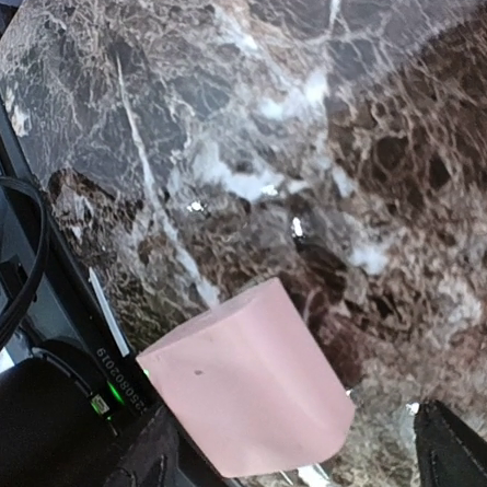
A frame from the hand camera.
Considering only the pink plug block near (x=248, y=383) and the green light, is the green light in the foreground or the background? The background
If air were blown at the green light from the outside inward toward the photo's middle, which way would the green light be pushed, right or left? Right
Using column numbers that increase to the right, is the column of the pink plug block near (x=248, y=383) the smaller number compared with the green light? No
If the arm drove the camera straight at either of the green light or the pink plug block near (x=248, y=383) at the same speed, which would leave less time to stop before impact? The pink plug block
